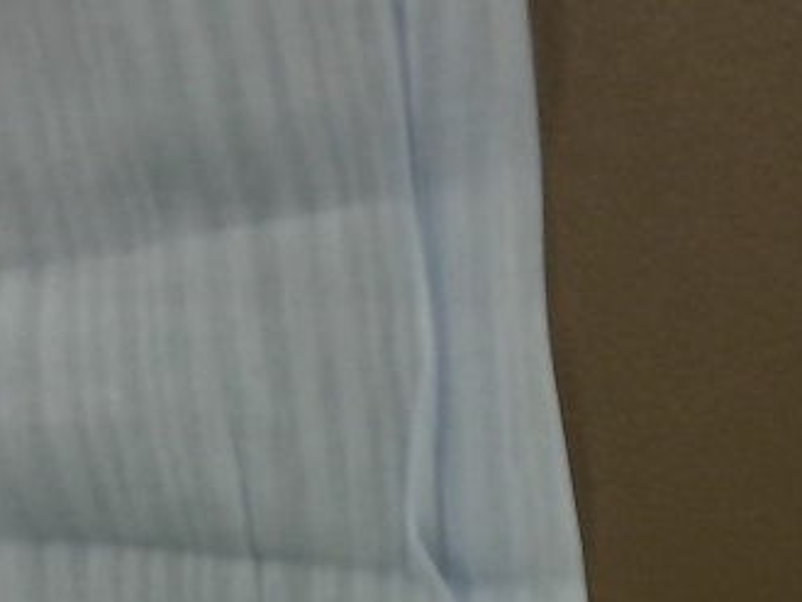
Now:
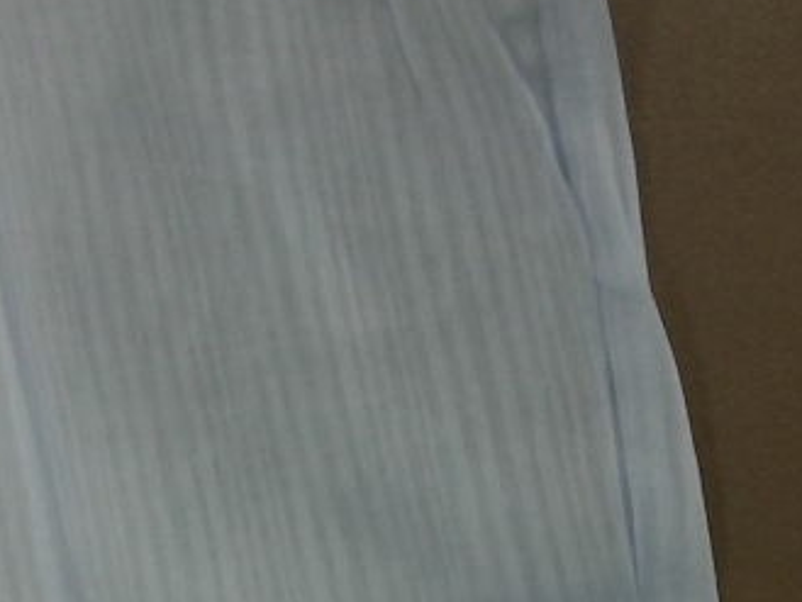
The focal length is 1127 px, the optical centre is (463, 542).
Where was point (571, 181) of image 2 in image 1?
out of view
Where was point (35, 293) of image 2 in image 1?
out of view
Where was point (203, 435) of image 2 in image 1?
out of view
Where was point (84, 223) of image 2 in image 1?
out of view
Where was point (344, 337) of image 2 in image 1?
out of view
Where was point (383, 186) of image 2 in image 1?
out of view
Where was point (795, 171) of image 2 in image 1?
out of view
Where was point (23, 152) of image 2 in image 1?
out of view
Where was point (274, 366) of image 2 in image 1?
out of view
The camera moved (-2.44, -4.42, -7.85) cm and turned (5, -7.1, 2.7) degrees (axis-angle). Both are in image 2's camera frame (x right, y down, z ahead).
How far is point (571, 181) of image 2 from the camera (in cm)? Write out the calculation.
Same point in image 1: out of view, so can't triangulate
Depth by eye ≈ 20.8 cm
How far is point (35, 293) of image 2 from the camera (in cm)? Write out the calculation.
Same point in image 1: out of view, so can't triangulate
Depth by eye ≈ 22.8 cm
